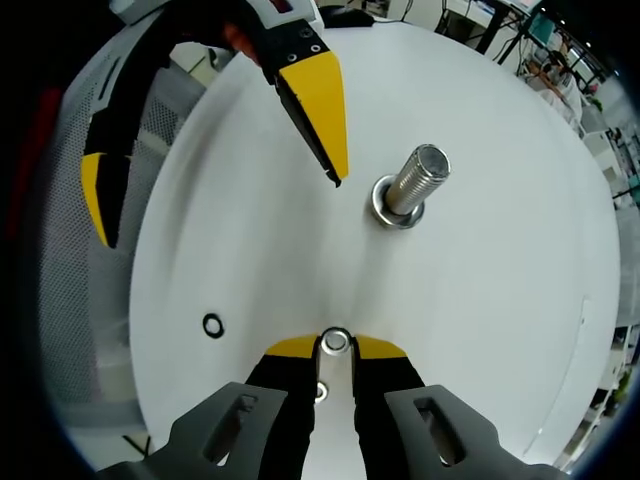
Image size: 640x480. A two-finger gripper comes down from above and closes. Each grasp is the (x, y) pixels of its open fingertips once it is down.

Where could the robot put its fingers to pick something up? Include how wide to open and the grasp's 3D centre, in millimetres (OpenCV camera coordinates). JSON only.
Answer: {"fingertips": [[356, 179], [454, 199]], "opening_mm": 58, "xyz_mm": [44, -30, 107]}

